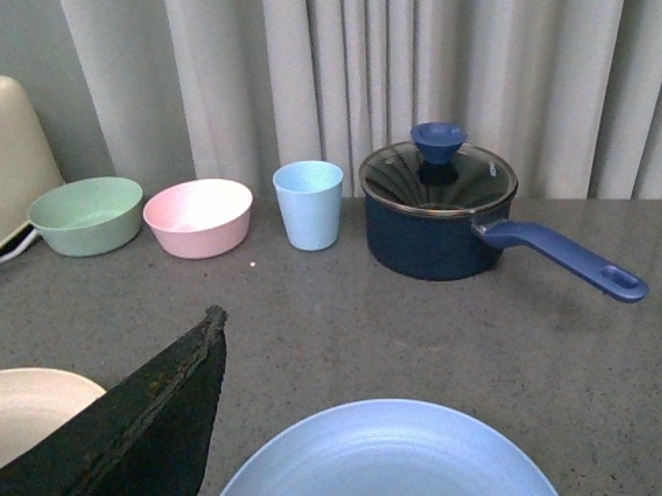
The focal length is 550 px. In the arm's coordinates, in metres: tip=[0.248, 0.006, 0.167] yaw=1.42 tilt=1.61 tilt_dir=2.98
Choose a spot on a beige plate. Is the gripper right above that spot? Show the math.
Beige plate: at (11, 406)
Going straight down, the gripper lands: below the picture
Gap right in the picture: about -0.303 m
Gap up in the picture: about 0.209 m
Picture right, in the arm's axes = (cos(yaw), sin(yaw)) = (cos(1.42), sin(1.42)) = (0.150, 0.989)
Picture up, in the arm's axes = (-sin(yaw), cos(yaw)) = (-0.989, 0.150)
Move = gap right * picture right + gap up * picture up = -0.303 * (0.150, 0.989) + 0.209 * (-0.989, 0.150) = (-0.252, -0.268) m
Target = tip + move = (0.248, 0.006) + (-0.252, -0.268) = (-0.004, -0.262) m
Length of the move = sqrt((-0.252)^2 + (-0.268)^2) = 0.368 m
Lined up (within 0.02 m)? 0.368 >= 0.02, so no
